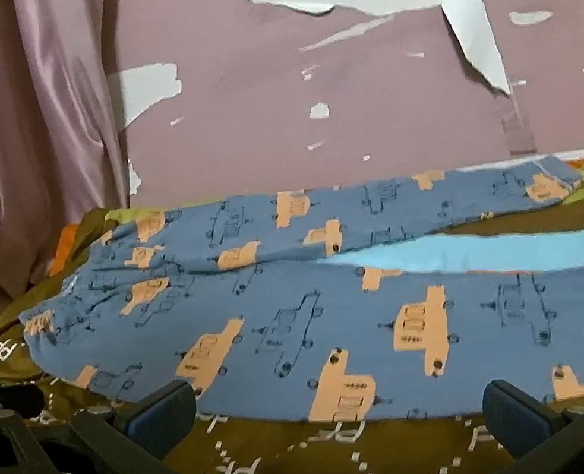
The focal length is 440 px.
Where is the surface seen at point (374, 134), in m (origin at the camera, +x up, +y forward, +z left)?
(0.148, 0.618, -0.116)

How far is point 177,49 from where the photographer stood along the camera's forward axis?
0.609 metres

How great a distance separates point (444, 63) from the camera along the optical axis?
55.8cm

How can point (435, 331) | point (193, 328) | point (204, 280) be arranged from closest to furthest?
point (435, 331), point (193, 328), point (204, 280)

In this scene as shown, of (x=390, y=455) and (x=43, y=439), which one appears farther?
(x=390, y=455)

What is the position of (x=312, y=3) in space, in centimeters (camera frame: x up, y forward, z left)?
(32.5, 55.5, -2.2)

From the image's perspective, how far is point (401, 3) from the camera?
21.07 inches

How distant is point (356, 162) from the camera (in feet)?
2.094

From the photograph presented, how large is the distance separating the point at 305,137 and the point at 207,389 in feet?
1.372

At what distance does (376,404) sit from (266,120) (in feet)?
1.545

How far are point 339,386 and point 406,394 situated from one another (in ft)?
0.156

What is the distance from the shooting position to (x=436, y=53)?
0.555 meters

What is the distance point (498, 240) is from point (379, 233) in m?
0.122

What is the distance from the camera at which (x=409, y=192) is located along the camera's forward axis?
52.6 cm

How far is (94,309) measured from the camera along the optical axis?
0.465m

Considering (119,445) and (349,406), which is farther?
(349,406)

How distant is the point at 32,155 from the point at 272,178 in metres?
0.422

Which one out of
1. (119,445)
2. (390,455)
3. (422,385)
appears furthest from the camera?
(422,385)

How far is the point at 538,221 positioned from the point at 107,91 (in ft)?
1.985

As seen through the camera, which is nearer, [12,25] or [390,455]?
[390,455]

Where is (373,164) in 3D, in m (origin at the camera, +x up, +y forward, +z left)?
(0.106, 0.635, -0.118)

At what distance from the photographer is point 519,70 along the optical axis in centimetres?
54.0

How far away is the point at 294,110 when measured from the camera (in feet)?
2.041
